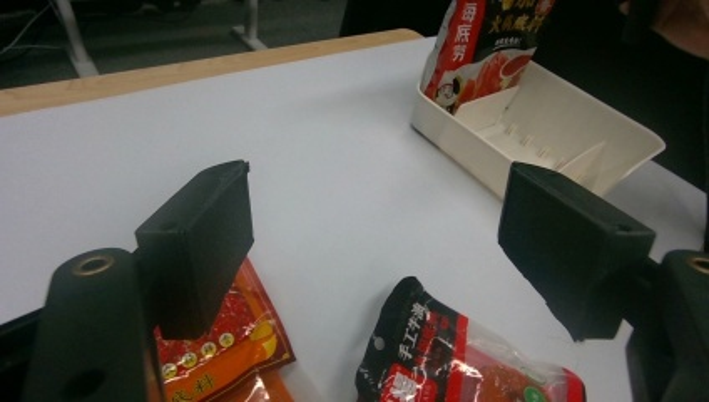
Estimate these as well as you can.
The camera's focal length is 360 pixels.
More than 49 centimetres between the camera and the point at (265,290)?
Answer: nope
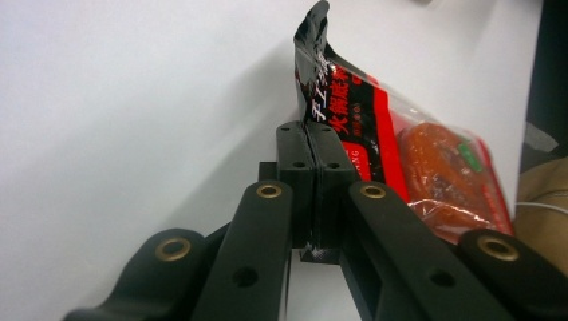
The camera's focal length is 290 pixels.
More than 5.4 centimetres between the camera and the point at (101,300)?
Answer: yep
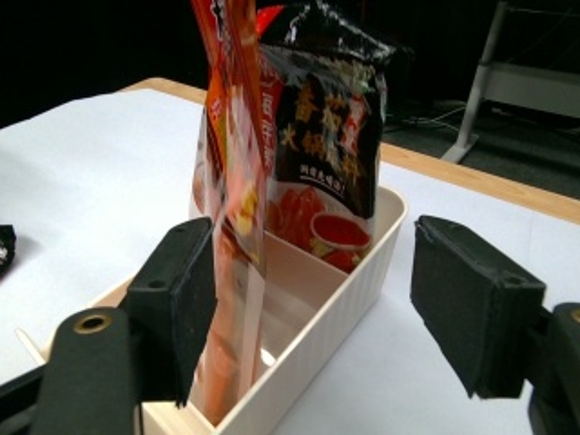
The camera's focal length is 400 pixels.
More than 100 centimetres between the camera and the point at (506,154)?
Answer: yep
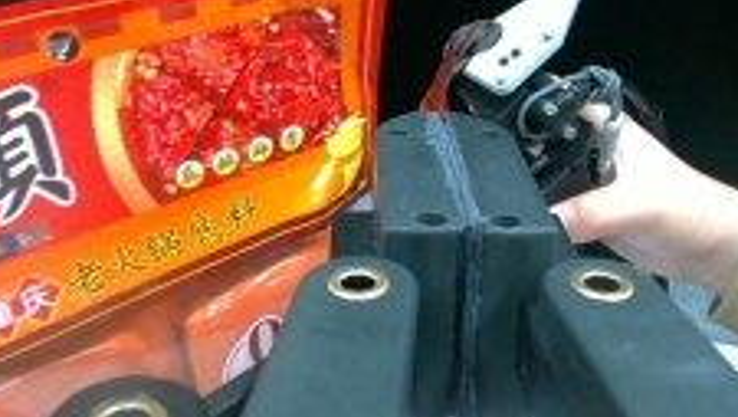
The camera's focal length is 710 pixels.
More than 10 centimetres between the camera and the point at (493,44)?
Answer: yep
